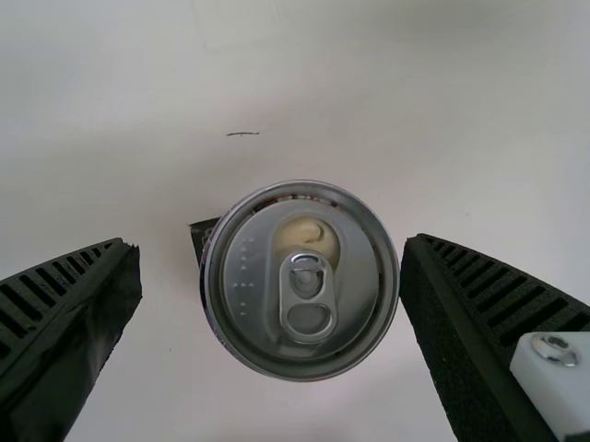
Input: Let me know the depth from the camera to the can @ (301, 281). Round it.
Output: 10 centimetres, roughly.
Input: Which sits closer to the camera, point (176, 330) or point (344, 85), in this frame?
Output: That would be point (176, 330).
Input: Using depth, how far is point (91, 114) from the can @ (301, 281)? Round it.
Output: It's about 22 centimetres.
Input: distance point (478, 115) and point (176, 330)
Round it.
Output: Approximately 29 centimetres.
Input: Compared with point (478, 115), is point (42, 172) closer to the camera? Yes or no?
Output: Yes
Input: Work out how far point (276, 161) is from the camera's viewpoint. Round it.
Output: About 26 centimetres.
